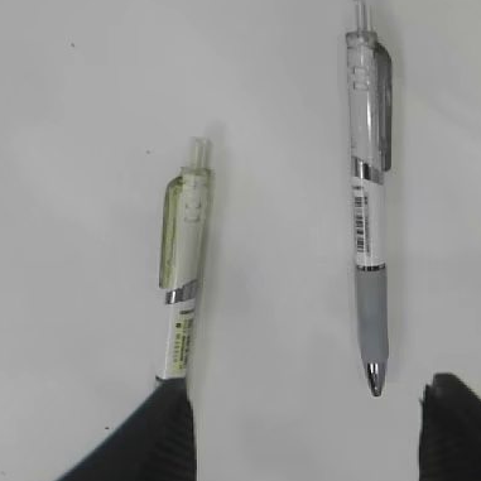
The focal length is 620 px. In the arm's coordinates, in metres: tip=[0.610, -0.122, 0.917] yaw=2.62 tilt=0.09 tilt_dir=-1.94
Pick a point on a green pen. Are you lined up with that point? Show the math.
Green pen: at (183, 256)
Where the gripper would land: (301, 222)
Error right in the picture ≈ -0.044 m
Error up in the picture ≈ -0.010 m
Picture right, in the arm's axes = (cos(yaw), sin(yaw)) = (cos(2.62), sin(2.62)) = (-0.867, 0.498)
Picture up, in the arm's axes = (-sin(yaw), cos(yaw)) = (-0.498, -0.867)
Move = error right · picture right + error up · picture up = -0.044 · (-0.867, 0.498) + (-0.010) · (-0.498, -0.867) = (0.043, -0.013) m
Goal = tip + move = (0.610, -0.122) + (0.043, -0.013) = (0.653, -0.135) m
Distance to move = √(0.043² + (-0.013)²) = 0.045 m
Lined up (within 0.02 m)? 0.045 ≥ 0.02, so no
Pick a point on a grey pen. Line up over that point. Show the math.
Grey pen: at (365, 225)
Where the gripper would land: (301, 222)
Error right in the picture ≈ 0.024 m
Error up in the picture ≈ 0.002 m
Picture right, in the arm's axes = (cos(yaw), sin(yaw)) = (cos(2.62), sin(2.62)) = (-0.867, 0.498)
Picture up, in the arm's axes = (-sin(yaw), cos(yaw)) = (-0.498, -0.867)
Move = error right · picture right + error up · picture up = 0.024 · (-0.867, 0.498) + 0.002 · (-0.498, -0.867) = (-0.022, 0.010) m
Goal = tip + move = (0.610, -0.122) + (-0.022, 0.010) = (0.588, -0.112) m
Distance to move = √((-0.022)² + 0.010²) = 0.024 m
Lined up before the move (within 0.02 m)? 0.024 ≥ 0.02, so no
